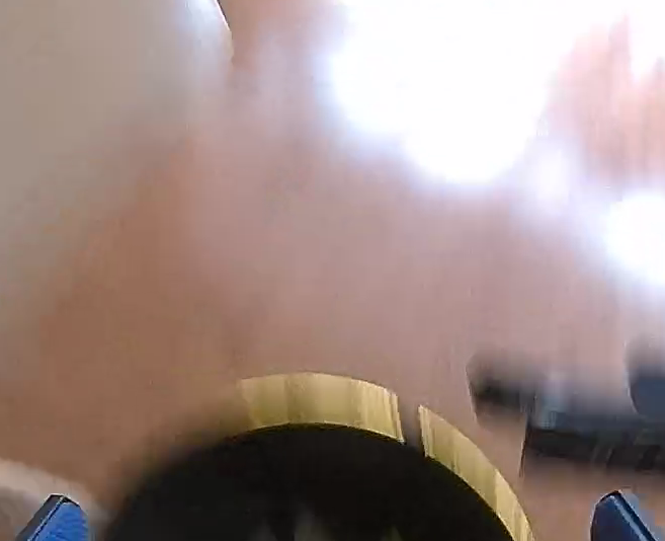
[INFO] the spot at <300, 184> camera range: 83.5 cm
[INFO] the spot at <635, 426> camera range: 15.0 cm
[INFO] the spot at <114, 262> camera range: 70.0 cm
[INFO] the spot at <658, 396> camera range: 15.4 cm
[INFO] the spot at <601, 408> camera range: 15.6 cm
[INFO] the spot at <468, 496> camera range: 34.8 cm
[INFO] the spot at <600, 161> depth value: 102.8 cm
